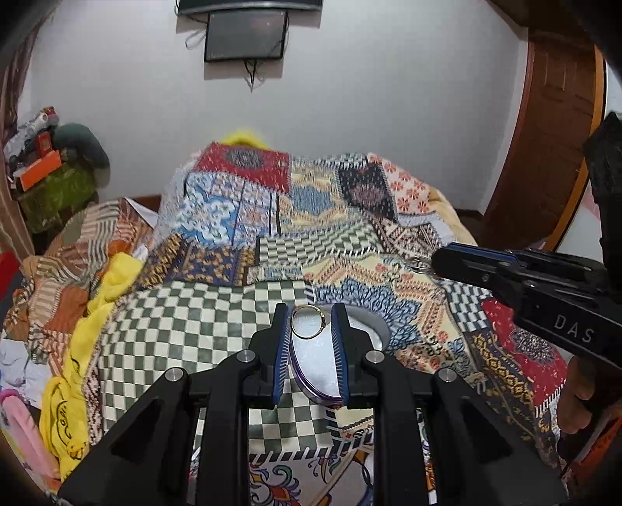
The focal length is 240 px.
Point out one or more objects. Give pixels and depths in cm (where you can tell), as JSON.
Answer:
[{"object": "purple heart-shaped box", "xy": [317, 368], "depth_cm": 19.5}, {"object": "thin gold ring", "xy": [308, 321]}, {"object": "wooden door", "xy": [544, 136]}, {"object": "yellow cloth", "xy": [77, 350]}]

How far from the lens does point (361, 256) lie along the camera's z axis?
351 mm

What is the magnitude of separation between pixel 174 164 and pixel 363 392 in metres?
1.49

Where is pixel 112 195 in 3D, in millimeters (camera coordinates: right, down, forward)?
(-1334, -372, 1148)

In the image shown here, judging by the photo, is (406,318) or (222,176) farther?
(222,176)

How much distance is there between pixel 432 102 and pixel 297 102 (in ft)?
2.88

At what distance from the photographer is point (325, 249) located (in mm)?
358

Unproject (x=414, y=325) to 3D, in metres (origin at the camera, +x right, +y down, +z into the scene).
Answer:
(0.113, 0.082, 0.237)

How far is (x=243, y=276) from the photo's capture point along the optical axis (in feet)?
0.98

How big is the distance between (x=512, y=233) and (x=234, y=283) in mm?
2084

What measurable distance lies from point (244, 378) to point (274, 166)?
1.989 feet

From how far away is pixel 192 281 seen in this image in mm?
262

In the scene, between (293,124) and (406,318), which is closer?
(406,318)

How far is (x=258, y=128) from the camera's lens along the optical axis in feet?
3.84

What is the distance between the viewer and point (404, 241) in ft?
1.41

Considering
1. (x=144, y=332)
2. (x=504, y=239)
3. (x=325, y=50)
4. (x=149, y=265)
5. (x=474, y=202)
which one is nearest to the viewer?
(x=144, y=332)

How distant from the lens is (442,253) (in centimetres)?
12.6

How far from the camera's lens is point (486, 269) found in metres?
0.10
